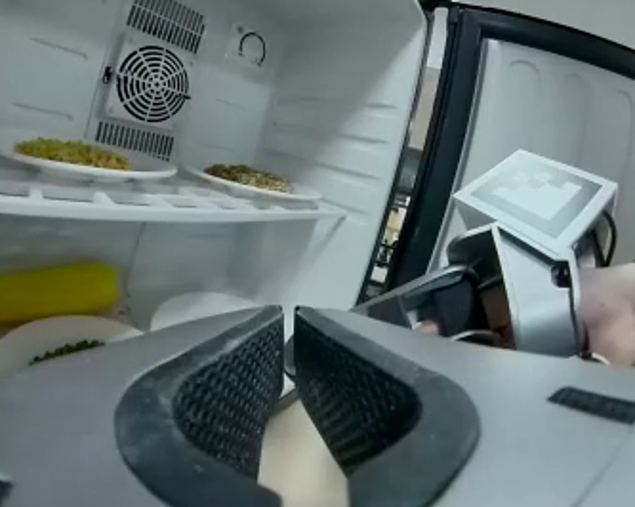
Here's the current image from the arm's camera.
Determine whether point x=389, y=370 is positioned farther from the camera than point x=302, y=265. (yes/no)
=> No
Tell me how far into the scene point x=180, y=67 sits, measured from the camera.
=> It's roughly 24.1 cm from the lens.
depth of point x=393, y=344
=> It's about 8.9 cm away.
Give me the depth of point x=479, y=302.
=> Depth: 13.7 cm.
